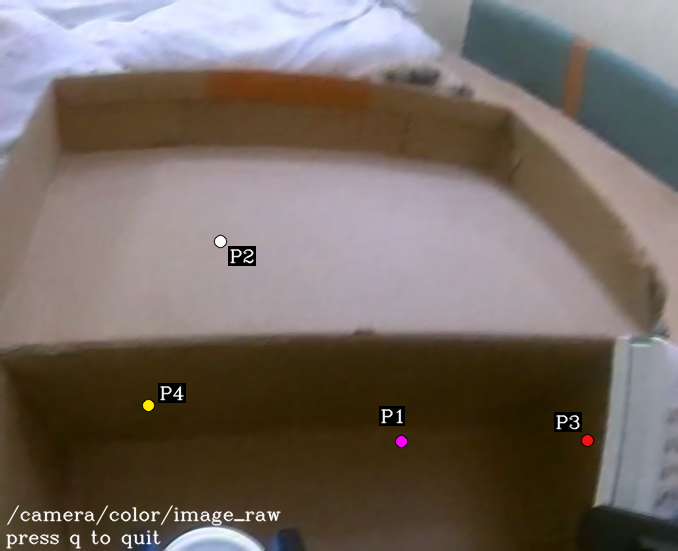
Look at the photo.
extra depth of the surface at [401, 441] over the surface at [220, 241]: 6.1 cm
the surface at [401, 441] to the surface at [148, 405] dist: 13.9 cm
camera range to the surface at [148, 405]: 19.1 cm
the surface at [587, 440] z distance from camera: 25.8 cm
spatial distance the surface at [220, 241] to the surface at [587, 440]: 21.7 cm
